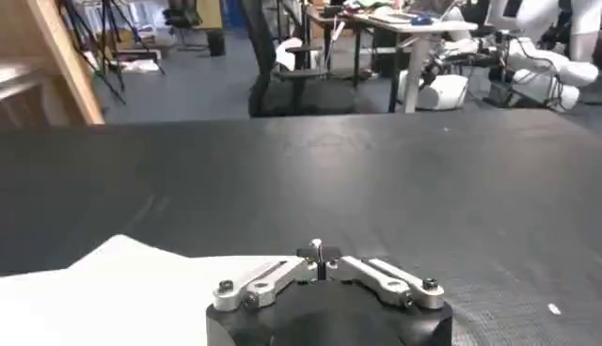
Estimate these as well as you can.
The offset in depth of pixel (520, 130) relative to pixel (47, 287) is 21.3 cm.
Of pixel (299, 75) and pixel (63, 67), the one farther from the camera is pixel (299, 75).
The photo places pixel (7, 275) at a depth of 23.1 cm.
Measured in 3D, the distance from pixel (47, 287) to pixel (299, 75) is 122.3 cm.
